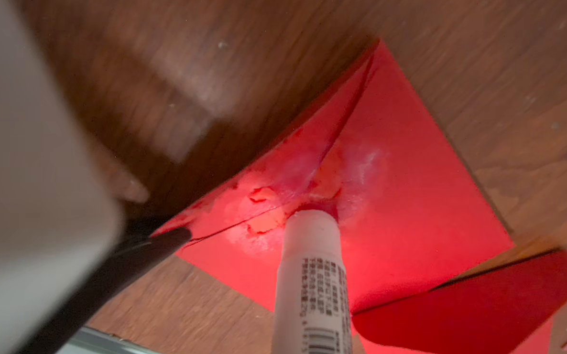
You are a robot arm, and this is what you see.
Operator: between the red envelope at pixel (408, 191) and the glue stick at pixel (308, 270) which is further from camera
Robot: Of the two, the red envelope at pixel (408, 191) and the glue stick at pixel (308, 270), the farther is the red envelope.
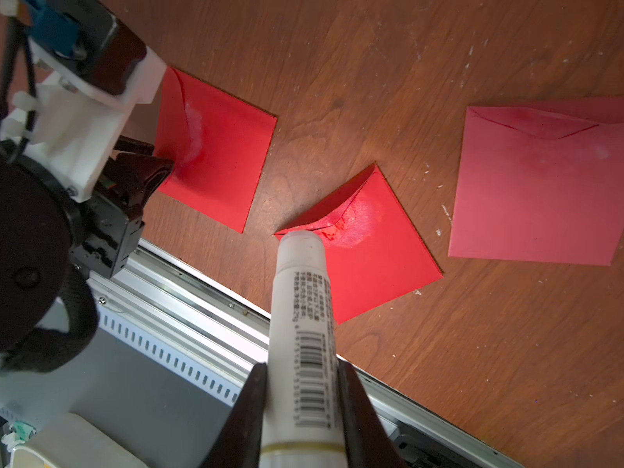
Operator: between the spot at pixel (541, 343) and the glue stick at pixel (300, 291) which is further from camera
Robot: Of the two, the spot at pixel (541, 343) and the glue stick at pixel (300, 291), the farther is the spot at pixel (541, 343).
